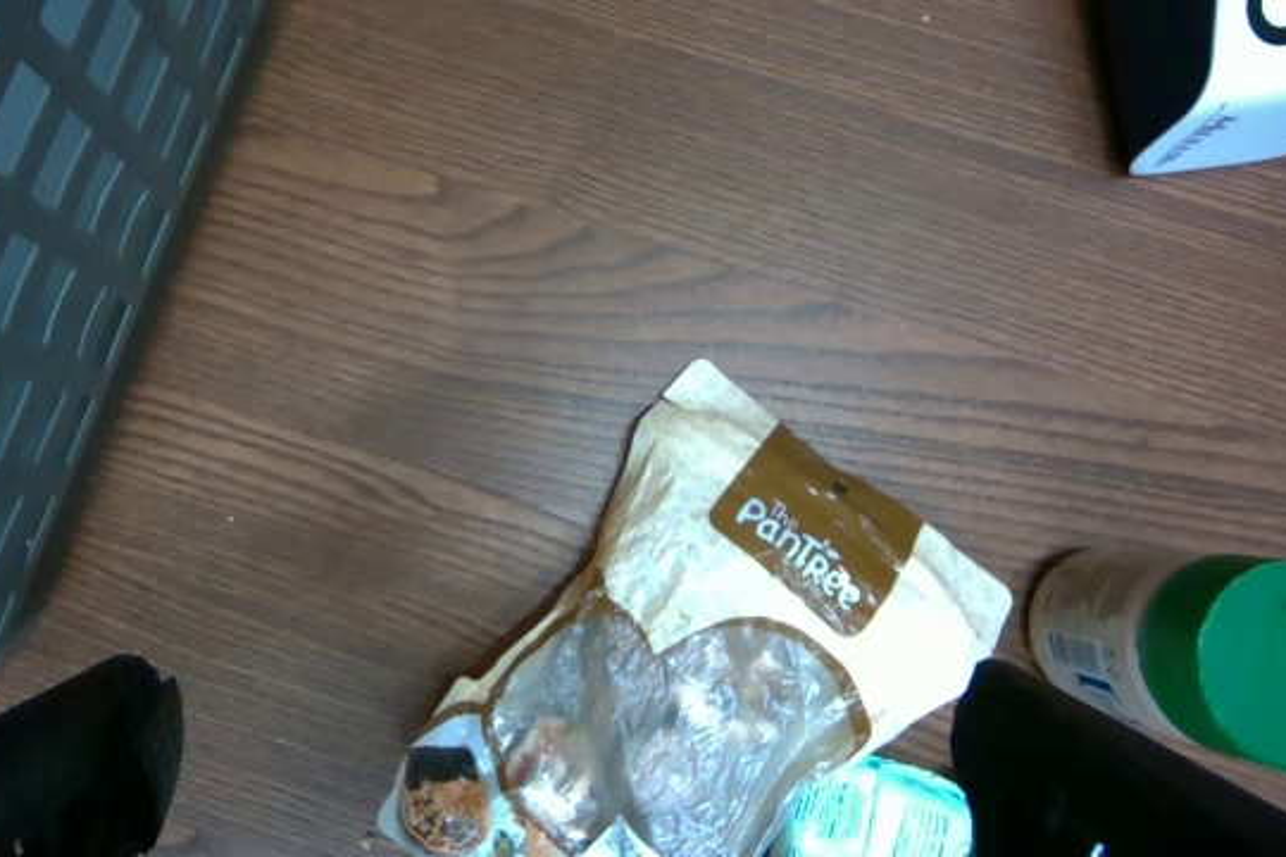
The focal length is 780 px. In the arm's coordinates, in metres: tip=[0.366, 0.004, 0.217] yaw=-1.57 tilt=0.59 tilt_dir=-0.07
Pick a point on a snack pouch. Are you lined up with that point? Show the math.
Snack pouch: at (772, 620)
Going straight down, the gripper lands at: (511, 584)
Gap right in the image ≈ 0.095 m
Gap up in the image ≈ -0.010 m
Image right, in the arm's axes = (cos(yaw), sin(yaw)) = (cos(-1.57), sin(-1.57)) = (0.001, -1.000)
Image up, in the arm's axes = (-sin(yaw), cos(yaw)) = (1.000, 0.001)
Move = gap right * image right + gap up * image up = 0.095 * (0.001, -1.000) + (-0.010) * (1.000, 0.001) = (-0.010, -0.095) m
Goal = tip + move = (0.366, 0.004) + (-0.010, -0.095) = (0.356, -0.091) m
Length of the move = sqrt((-0.010)^2 + (-0.095)^2) = 0.096 m
Lined up (within 0.02 m)? 0.096 >= 0.02, so no
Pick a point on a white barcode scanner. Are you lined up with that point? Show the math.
White barcode scanner: at (1201, 58)
Going straight down, the gripper lands at: (511, 584)
Gap right in the image ≈ 0.262 m
Gap up in the image ≈ 0.204 m
Image right, in the arm's axes = (cos(yaw), sin(yaw)) = (cos(-1.57), sin(-1.57)) = (0.001, -1.000)
Image up, in the arm's axes = (-sin(yaw), cos(yaw)) = (1.000, 0.001)
Move = gap right * image right + gap up * image up = 0.262 * (0.001, -1.000) + 0.204 * (1.000, 0.001) = (0.204, -0.262) m
Goal = tip + move = (0.366, 0.004) + (0.204, -0.262) = (0.570, -0.258) m
Length of the move = sqrt(0.204^2 + (-0.262)^2) = 0.332 m
Lined up (within 0.02 m)? 0.332 >= 0.02, so no
